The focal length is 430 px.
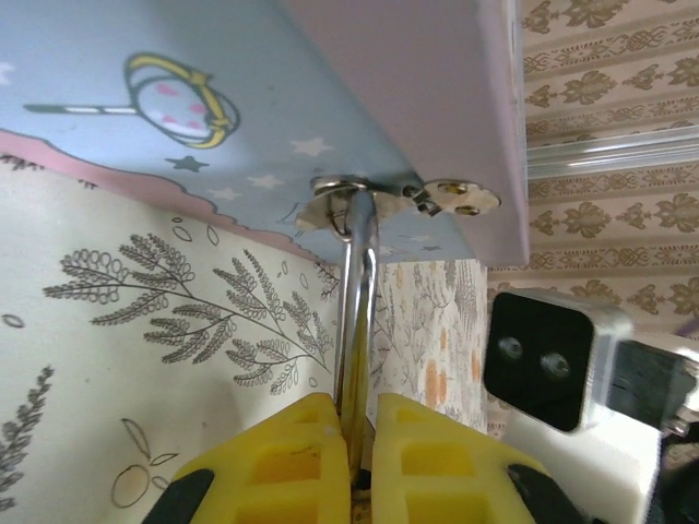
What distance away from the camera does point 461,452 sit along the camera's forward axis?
6.9cm

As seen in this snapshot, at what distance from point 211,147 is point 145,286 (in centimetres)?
4.2

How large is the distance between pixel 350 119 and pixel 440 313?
31.7 centimetres

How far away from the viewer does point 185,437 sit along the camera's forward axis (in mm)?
98

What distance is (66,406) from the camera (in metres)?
0.074

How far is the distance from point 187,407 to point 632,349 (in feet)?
0.417

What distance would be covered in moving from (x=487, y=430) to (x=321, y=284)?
58.9cm

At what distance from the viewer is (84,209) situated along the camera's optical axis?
0.079 metres

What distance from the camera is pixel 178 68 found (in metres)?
0.046

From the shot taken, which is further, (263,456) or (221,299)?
(221,299)

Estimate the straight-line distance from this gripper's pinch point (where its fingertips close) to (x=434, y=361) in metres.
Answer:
0.245

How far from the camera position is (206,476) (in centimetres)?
6.2

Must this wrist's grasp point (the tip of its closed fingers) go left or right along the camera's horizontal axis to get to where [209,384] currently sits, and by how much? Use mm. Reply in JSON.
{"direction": "left", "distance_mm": 38}

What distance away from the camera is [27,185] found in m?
0.070

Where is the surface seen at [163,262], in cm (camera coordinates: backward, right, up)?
(-9.5, -4.3, 0.0)

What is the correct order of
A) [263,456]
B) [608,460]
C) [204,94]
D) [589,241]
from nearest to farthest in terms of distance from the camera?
1. [204,94]
2. [263,456]
3. [608,460]
4. [589,241]

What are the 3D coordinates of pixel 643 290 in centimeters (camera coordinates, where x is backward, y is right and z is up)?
(-64.1, 44.2, -4.3)

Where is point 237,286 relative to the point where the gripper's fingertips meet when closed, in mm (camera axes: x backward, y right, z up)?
(-25, -34, 28)

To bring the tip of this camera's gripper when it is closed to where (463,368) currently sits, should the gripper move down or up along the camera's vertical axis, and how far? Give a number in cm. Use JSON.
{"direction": "down", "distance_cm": 7.6}

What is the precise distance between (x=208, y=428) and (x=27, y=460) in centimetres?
4.2

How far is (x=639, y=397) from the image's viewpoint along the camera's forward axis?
12.7 centimetres

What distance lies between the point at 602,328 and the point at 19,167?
147 mm

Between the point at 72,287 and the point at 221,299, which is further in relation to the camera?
the point at 221,299

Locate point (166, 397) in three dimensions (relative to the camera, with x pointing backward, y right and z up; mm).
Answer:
(-94, -42, -30)

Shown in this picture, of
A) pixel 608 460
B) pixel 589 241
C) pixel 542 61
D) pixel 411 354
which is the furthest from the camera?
pixel 589 241

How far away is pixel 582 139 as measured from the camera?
0.725 m
